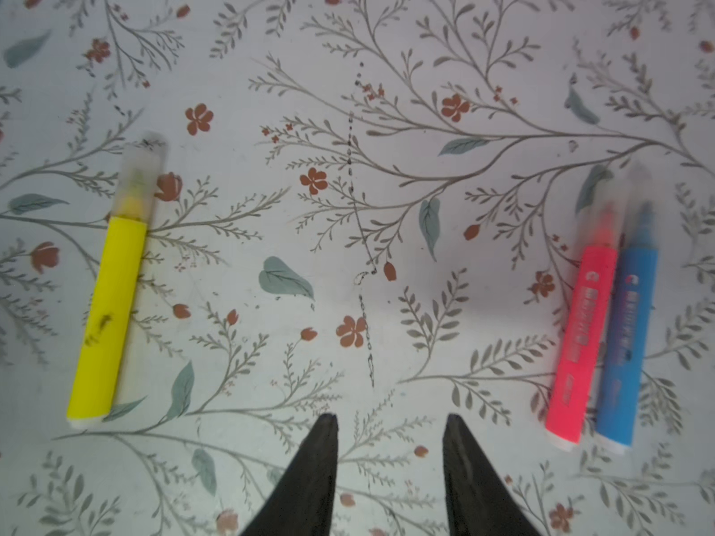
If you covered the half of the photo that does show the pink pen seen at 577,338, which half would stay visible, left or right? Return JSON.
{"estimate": "left"}
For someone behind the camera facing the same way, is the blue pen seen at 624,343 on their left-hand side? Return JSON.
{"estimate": "no"}
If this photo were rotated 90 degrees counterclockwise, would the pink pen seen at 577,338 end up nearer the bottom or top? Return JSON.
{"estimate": "top"}
